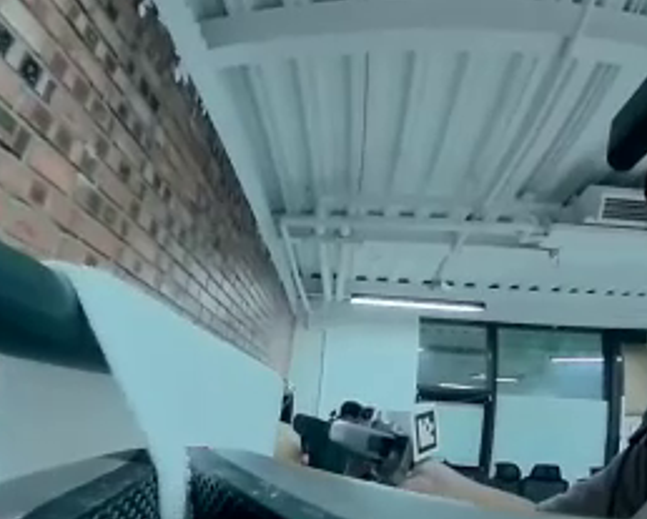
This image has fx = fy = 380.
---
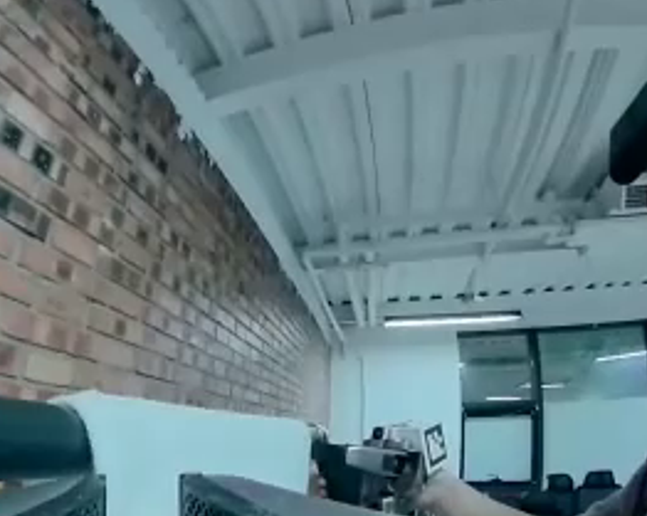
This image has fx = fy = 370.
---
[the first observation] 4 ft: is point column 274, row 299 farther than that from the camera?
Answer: Yes.
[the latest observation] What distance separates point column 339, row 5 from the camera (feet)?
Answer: About 4.4 ft.
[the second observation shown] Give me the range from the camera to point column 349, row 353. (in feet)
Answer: About 13.5 ft.
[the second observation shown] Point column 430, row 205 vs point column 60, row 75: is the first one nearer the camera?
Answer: No.
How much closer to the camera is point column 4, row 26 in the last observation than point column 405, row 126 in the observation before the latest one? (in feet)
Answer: 5.4 ft.
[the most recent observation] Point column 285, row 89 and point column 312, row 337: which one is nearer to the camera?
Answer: Point column 285, row 89.
